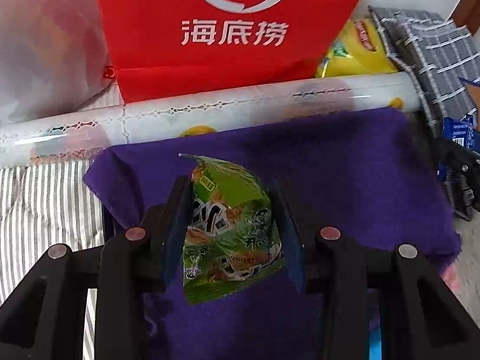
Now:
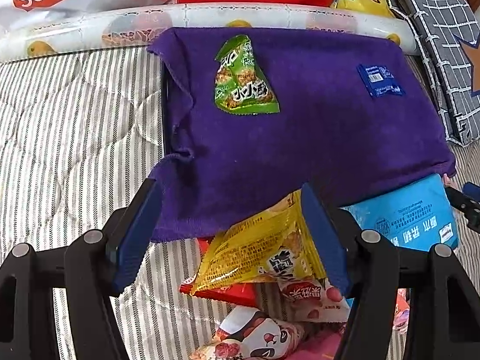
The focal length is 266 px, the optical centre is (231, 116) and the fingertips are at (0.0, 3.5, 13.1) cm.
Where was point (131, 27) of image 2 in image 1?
[60, 147]
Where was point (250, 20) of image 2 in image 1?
[213, 123]
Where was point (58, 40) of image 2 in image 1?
out of view
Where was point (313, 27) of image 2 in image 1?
[299, 115]
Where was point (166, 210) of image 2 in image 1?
out of view
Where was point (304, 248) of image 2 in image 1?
out of view
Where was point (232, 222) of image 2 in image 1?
out of view
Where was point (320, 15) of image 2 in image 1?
[307, 98]
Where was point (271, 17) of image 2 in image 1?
[242, 114]
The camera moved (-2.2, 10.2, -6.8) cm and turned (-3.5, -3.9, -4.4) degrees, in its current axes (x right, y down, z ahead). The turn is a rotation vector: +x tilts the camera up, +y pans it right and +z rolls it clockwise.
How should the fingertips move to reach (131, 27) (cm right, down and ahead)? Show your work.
Match in image 1: (60, 147)
Lens distortion: too large to triangulate
Estimated depth ~ 26.8 cm
Right of the camera ~ -11.1 cm
Down from the camera ~ -9.8 cm
Offset = (right, down, depth) - fingertips = (-11.1, -9.8, 26.8) - (0.0, 3.5, 13.1) = (-11.1, -13.3, 13.7) cm
Would closing now pinch that exact spot? no
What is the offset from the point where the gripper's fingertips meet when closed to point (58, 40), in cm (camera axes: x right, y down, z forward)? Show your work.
Match in image 1: out of view, so can't triangulate
Estimated depth ~ 25.6 cm
Right of the camera ~ -20.4 cm
Down from the camera ~ -8.9 cm
Offset = (right, down, depth) - fingertips = (-20.4, -8.9, 25.6) - (0.0, 3.5, 13.1) = (-20.4, -12.4, 12.5) cm
Would closing now pinch that exact spot? no
